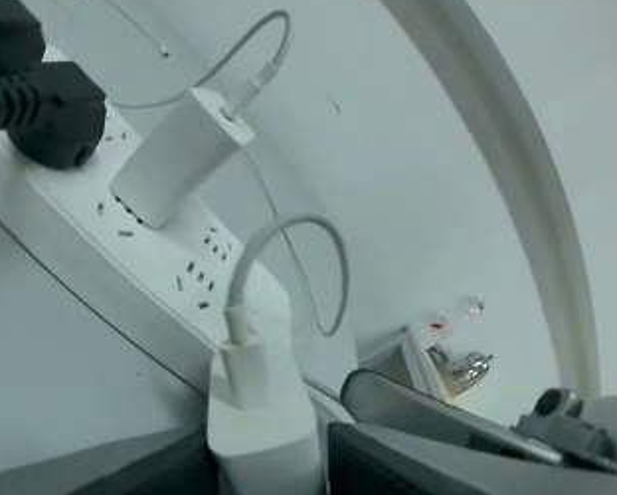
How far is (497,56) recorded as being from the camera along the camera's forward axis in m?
0.81

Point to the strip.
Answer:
[171, 246]

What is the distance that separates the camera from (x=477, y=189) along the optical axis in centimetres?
106.2

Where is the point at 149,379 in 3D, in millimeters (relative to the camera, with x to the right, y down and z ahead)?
(-66, 54, 105)

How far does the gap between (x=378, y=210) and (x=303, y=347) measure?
92.2 cm

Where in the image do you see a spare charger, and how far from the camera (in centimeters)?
(182, 155), 10.6 centimeters

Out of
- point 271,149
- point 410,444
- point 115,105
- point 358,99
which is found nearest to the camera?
point 410,444

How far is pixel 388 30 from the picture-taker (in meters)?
0.93

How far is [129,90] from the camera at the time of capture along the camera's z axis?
0.875 feet

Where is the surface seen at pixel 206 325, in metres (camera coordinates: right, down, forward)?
(-0.042, 0.032, 0.117)

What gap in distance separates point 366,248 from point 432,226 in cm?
26.1

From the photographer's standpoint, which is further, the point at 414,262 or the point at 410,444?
the point at 414,262

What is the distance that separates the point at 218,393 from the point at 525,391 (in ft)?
6.06

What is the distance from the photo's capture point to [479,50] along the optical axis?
0.87 metres

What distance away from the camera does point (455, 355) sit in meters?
1.26

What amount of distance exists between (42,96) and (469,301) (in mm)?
1365

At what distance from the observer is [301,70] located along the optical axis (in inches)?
38.69

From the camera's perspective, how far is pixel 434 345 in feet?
3.90

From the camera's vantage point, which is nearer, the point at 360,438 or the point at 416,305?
the point at 360,438
